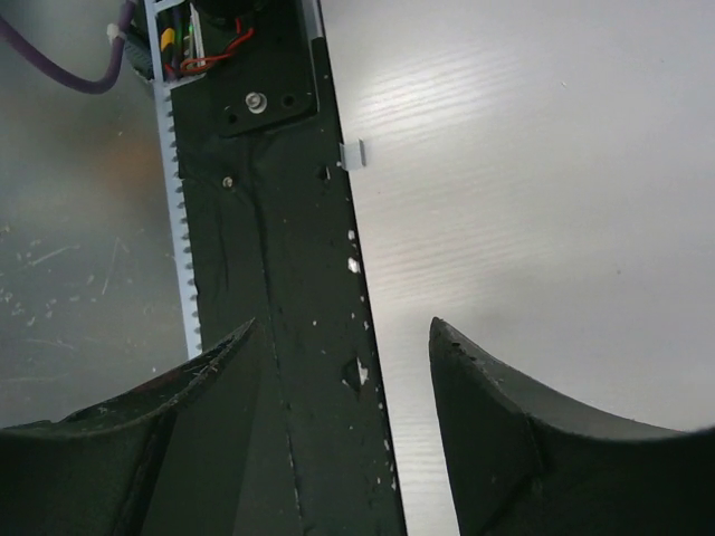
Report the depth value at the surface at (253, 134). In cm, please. Around 28.3cm.
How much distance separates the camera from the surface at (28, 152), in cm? Close to 34.2cm.
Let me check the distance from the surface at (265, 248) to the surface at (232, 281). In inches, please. Straight line: 1.2in.
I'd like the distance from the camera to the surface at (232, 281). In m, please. About 0.284m.
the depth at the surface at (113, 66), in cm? Depth: 27.7cm.
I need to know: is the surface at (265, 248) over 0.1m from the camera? Yes
